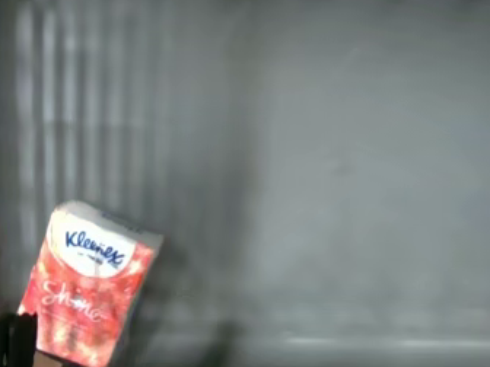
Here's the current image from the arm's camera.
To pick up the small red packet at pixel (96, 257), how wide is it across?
49 millimetres
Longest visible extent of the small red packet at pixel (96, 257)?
73 millimetres
